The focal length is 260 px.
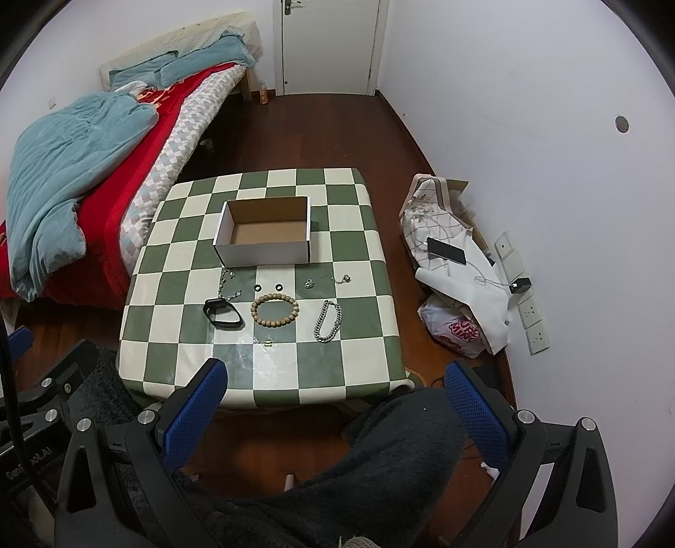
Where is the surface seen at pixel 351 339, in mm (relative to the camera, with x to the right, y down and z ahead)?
(27, 93, 451)

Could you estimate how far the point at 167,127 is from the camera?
0.753m

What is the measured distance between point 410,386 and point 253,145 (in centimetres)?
167.3

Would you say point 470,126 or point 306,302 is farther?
point 470,126

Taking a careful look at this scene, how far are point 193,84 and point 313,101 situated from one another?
115.2 cm

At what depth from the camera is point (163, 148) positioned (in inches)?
27.66

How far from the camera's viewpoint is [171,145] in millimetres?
728

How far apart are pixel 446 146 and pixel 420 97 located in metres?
0.493

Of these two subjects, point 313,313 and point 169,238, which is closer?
point 313,313

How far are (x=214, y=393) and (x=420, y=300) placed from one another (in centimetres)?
100.1

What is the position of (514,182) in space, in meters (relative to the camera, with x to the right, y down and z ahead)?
(0.635, -0.368, 0.709)

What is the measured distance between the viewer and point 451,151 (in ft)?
3.567

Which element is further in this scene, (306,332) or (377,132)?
(377,132)

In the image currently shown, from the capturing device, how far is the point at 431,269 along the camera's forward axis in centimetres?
85.2

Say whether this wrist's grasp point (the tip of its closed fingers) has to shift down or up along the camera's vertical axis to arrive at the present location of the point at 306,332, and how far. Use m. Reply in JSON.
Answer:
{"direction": "down", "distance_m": 0.046}

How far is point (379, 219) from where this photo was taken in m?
1.214

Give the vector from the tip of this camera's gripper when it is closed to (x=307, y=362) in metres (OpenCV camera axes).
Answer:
(-0.050, 0.093, 0.297)

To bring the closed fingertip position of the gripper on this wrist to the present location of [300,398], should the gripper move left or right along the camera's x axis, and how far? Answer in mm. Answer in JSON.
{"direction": "left", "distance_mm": 59}

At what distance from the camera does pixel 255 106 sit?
1.827m

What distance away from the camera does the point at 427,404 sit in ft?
1.157

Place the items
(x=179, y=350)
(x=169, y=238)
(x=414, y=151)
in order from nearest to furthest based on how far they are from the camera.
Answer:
(x=179, y=350) < (x=169, y=238) < (x=414, y=151)

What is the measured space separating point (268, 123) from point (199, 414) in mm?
2073

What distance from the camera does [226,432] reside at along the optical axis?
2.381ft

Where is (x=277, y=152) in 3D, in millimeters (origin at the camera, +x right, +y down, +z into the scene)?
(-363, -834, 1444)

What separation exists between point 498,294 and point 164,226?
1003 millimetres

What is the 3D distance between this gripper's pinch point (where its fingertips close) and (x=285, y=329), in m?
0.338

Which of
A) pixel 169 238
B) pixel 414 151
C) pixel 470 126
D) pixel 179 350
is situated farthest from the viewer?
pixel 414 151
